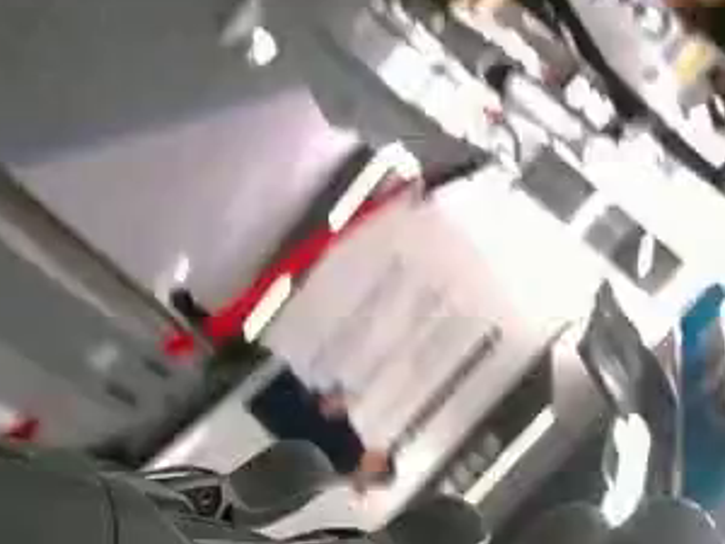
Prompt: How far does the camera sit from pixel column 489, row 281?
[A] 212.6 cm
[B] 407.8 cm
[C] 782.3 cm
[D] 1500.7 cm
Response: [C]

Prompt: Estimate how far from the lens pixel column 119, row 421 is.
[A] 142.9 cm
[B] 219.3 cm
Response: [A]

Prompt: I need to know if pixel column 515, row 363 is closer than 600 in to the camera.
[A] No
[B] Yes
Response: [B]

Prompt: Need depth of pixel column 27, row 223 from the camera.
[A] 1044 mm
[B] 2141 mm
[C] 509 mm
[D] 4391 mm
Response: [B]

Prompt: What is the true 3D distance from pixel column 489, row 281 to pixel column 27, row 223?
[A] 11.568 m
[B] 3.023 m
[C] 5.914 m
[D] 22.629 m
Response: [C]

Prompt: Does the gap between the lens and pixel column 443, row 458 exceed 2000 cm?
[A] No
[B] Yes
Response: [A]

